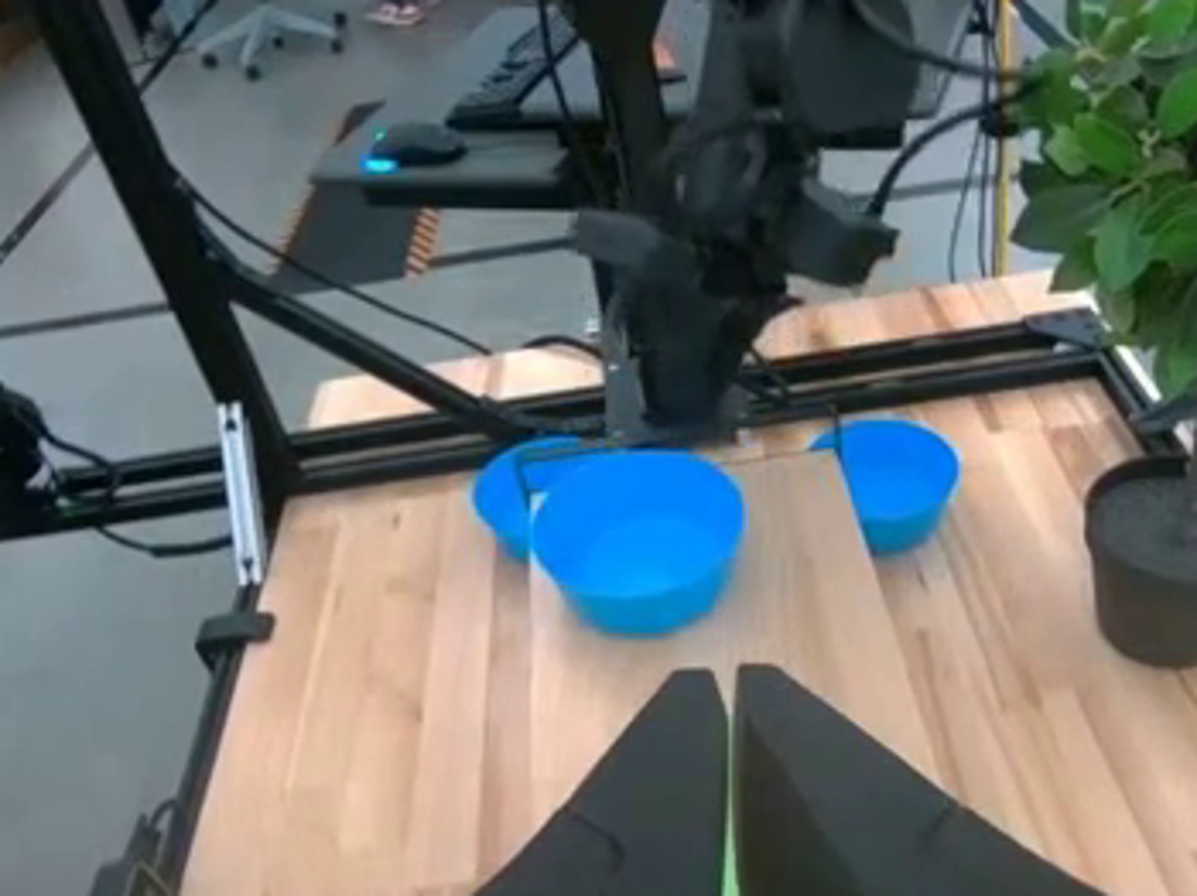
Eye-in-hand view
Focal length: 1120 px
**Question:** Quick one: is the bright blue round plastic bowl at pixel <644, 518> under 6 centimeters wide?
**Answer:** no

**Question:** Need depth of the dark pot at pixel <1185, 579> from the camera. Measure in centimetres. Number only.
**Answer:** 65.1

